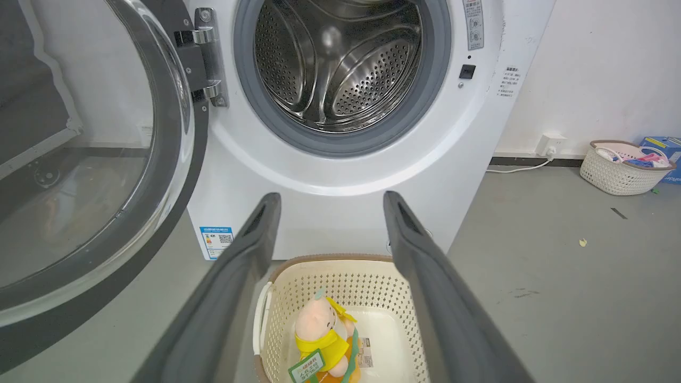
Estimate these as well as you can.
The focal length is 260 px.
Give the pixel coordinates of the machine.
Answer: (345, 159)
